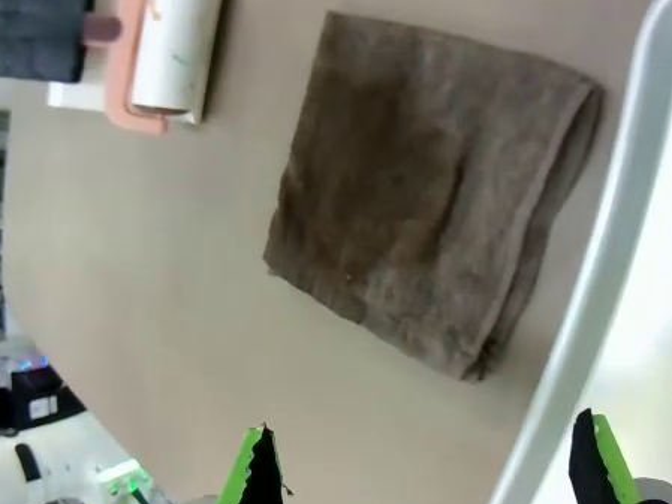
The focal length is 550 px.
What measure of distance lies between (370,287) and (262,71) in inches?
6.42

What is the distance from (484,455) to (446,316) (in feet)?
0.257

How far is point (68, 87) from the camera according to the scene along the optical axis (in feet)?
1.118

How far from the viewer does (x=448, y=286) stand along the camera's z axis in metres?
0.257

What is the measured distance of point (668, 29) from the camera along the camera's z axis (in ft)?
0.594

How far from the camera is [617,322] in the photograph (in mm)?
218

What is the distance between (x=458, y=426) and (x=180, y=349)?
0.799 feet

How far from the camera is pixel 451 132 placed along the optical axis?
10.02 inches

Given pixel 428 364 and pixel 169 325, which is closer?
pixel 428 364

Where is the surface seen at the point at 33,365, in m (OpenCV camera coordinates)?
(-1.303, 0.482, 2.076)

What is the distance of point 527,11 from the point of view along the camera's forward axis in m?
0.233

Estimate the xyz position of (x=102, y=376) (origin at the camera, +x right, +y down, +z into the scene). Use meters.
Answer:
(-0.243, 0.128, 0.524)

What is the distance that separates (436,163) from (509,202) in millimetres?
43

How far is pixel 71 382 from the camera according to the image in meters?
0.584

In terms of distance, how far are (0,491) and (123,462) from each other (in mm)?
188

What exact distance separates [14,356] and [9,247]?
1.683 metres

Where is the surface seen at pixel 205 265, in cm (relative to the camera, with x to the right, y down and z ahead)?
(-9.5, 0.9, 39.3)

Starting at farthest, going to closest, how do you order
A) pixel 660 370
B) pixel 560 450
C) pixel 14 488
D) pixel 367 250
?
1. pixel 14 488
2. pixel 367 250
3. pixel 560 450
4. pixel 660 370

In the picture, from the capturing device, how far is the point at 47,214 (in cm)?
58.2

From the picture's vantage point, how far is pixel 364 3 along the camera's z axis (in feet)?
0.952

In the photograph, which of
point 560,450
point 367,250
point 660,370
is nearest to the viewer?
point 660,370

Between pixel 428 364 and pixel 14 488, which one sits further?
pixel 14 488

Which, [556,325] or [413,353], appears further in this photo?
[413,353]
